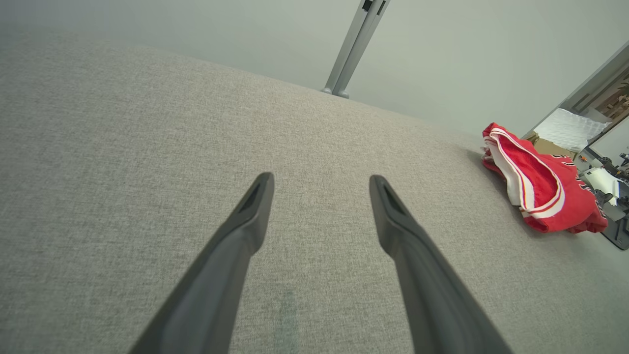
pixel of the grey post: (356, 46)
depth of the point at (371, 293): 6.9 inches.
